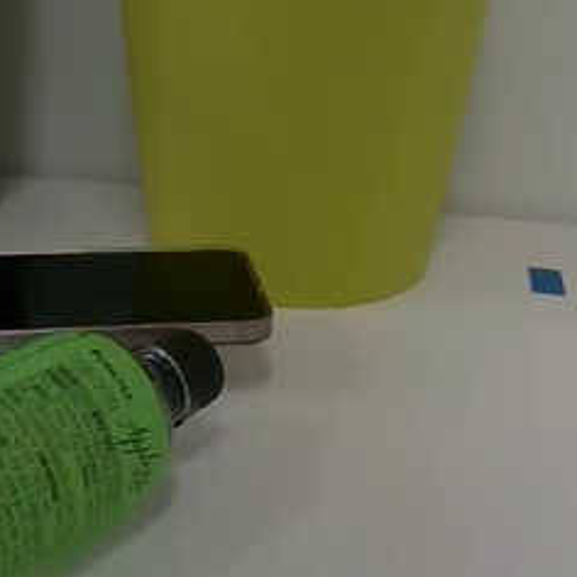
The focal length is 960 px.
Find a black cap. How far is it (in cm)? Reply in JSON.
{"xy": [194, 360], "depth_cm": 34.3}
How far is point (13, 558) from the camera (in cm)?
26.8
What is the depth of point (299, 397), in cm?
41.1
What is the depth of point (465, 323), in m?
0.486
